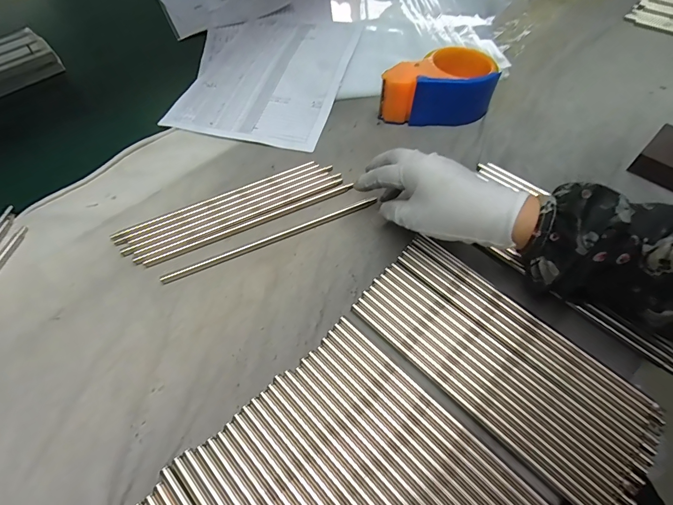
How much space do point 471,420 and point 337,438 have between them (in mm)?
100

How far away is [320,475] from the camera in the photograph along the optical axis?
245 millimetres

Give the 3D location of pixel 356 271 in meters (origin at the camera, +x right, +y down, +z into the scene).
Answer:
(0.019, 0.017, 0.337)

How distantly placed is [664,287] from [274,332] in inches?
10.97

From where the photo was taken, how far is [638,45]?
0.57 meters

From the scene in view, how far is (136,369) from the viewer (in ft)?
0.96

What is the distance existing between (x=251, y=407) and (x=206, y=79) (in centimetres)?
46.1

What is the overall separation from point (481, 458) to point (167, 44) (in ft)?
2.67

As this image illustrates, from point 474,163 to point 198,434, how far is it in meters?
0.38

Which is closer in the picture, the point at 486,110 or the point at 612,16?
the point at 486,110

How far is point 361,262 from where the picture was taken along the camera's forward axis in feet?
1.12

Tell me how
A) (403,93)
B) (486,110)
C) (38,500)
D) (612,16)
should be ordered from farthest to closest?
(612,16), (486,110), (403,93), (38,500)

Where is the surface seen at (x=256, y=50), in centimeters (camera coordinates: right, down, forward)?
(-12.6, -31.6, 56.1)

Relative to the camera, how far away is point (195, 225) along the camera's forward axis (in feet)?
1.23

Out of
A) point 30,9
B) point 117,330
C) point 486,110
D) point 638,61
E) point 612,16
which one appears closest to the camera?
point 117,330

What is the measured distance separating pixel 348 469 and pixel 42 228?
15.07 inches

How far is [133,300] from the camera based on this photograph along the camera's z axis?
32.8 cm

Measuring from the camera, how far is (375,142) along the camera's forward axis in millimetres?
436

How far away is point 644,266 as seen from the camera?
8.92 inches

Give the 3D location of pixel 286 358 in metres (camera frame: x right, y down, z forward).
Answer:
(-0.041, 0.087, 0.293)

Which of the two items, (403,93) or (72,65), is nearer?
(403,93)

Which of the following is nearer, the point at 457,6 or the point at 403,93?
the point at 403,93

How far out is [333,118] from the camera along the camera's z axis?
464 millimetres
